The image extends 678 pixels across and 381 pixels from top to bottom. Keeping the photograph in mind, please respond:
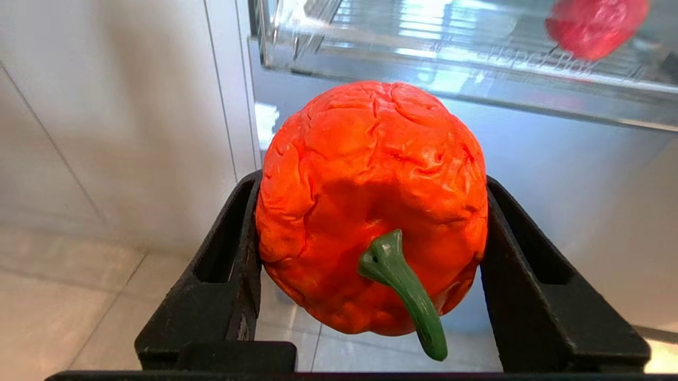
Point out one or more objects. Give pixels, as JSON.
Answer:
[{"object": "fridge drawer", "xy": [424, 53]}]

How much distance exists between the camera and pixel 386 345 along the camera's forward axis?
0.945m

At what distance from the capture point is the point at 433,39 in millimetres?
479
